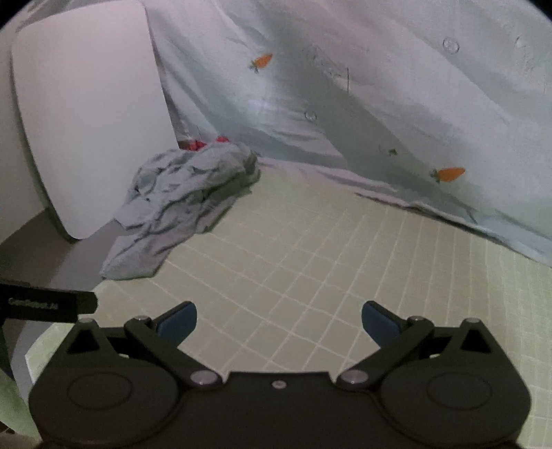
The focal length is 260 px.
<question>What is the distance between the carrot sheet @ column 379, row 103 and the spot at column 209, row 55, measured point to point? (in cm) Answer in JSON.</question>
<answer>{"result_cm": 44.8}</answer>
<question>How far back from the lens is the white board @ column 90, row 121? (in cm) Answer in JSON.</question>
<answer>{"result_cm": 42.9}</answer>
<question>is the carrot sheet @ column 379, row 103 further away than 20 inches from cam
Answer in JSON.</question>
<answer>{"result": false}</answer>
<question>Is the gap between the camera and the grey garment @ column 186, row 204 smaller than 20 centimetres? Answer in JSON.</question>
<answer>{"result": false}</answer>
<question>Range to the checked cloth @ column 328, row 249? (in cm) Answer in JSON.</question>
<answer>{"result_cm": 41.7}</answer>
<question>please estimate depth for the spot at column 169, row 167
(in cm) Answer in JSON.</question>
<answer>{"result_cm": 55.1}</answer>
